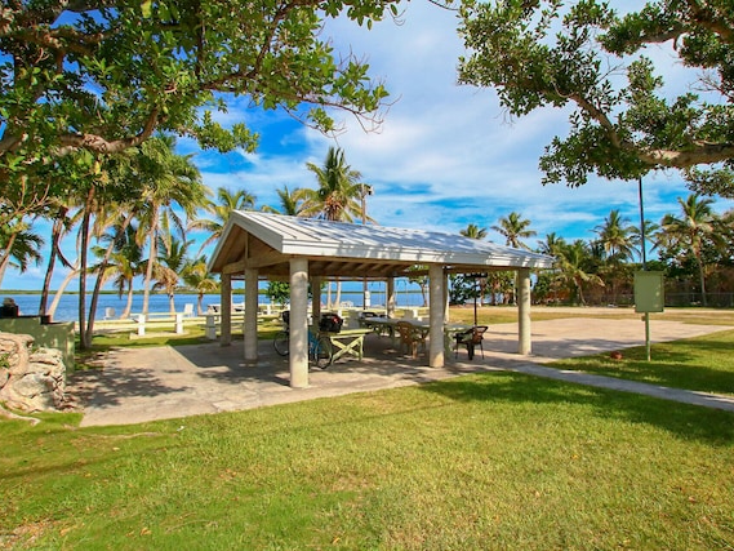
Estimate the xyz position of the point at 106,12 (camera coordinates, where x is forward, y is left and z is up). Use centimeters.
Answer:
(597, 360, 365)

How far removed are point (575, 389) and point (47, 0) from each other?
984cm

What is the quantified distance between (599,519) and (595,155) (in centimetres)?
749

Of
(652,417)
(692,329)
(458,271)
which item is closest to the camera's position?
(652,417)

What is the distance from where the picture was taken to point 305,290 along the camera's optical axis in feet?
26.2

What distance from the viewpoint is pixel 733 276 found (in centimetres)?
3451

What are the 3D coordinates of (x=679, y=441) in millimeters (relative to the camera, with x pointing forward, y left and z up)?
(4533, -3472, -1849)

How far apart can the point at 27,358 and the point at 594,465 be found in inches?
294

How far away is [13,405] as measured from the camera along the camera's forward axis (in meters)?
5.74

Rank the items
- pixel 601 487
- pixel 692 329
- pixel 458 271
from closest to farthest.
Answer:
pixel 601 487 < pixel 458 271 < pixel 692 329

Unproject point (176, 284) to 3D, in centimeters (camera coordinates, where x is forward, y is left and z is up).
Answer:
(2967, 1318, -63)

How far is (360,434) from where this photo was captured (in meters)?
5.12

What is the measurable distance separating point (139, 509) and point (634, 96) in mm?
10364

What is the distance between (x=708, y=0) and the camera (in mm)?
6268

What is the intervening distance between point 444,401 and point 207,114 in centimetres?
622

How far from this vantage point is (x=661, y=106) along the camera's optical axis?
8072 millimetres

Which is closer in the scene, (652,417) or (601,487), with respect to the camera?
(601,487)

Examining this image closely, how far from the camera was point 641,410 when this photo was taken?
226 inches

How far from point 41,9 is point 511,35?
7.60 meters

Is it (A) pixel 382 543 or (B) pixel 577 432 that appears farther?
(B) pixel 577 432

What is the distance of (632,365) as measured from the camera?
30.7ft

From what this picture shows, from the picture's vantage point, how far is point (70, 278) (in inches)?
703

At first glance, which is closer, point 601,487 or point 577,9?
point 601,487
